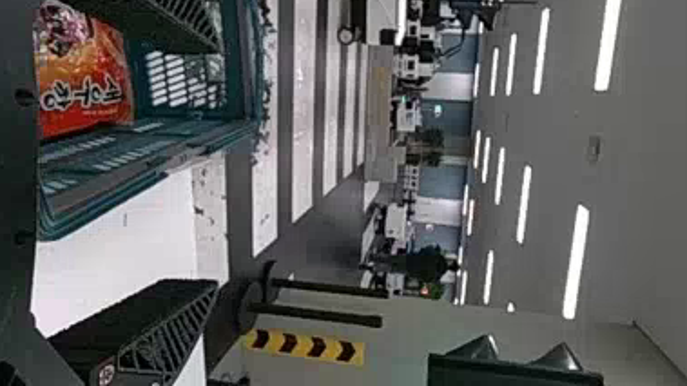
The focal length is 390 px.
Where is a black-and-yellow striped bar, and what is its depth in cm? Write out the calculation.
Position in the image: (330, 350)
Edges: (243, 338), (364, 355)
Apparent span = sqrt((364 - 243)^2 + (355 - 338)^2) = 122 px
Real span: about 79.4 cm
Distance from the camera = focal length * real span / apparent span = 390 * 79.4 / 122 = 253.8 cm
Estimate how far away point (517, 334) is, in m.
2.721
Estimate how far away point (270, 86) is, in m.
2.671
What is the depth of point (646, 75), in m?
2.988
